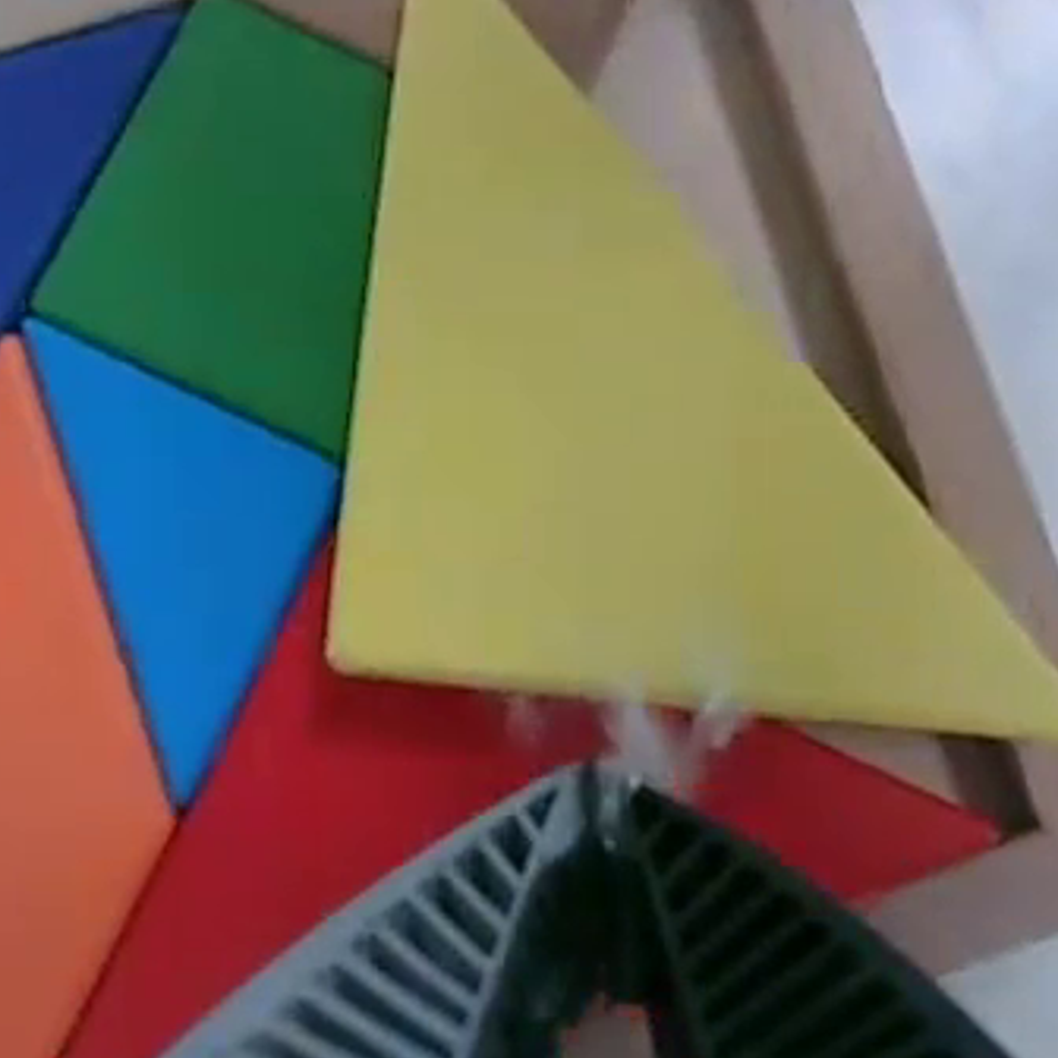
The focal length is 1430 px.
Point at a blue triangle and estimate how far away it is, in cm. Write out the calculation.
Pixel: (199, 508)
Edge pixels: (99, 565), (334, 491)
Span in pixels = √((334 - 99)² + (565 - 491)²) = 246 px
Actual span ≈ 2.0 cm
Distance from the camera = focal length · actual span / span in pixels = 1430 · 2.0 / 246 = 11.6 cm
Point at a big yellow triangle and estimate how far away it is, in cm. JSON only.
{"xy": [606, 492], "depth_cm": 12.2}
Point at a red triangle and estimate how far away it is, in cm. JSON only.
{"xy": [341, 776], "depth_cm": 12.2}
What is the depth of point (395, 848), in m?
0.122
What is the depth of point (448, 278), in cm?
12.2
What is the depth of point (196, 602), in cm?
12.0
